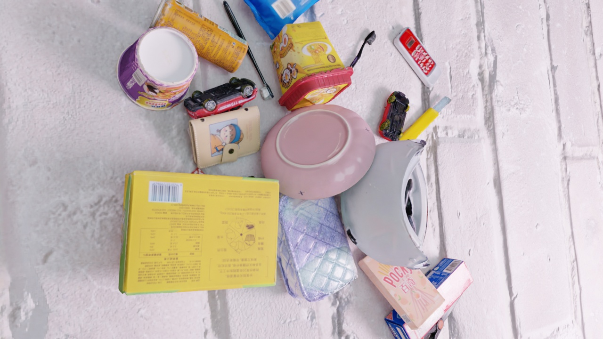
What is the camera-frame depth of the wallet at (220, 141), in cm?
69.1
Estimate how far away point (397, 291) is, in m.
0.80
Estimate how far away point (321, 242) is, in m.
0.70
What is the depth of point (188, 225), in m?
0.57
